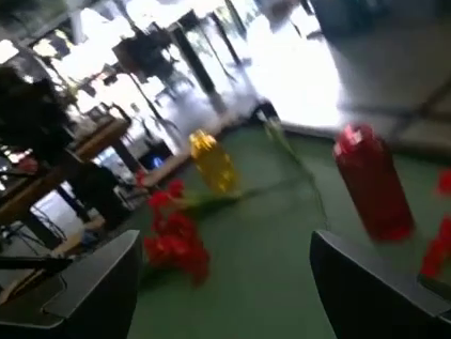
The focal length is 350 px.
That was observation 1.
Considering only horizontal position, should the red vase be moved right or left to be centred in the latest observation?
left

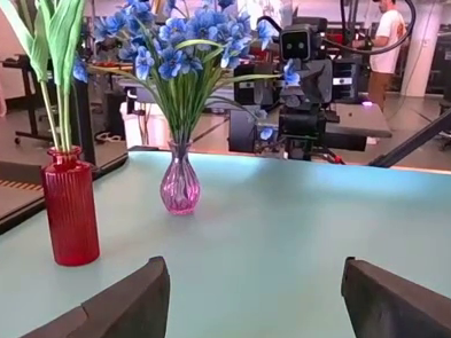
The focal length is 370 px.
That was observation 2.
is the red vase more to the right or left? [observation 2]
left

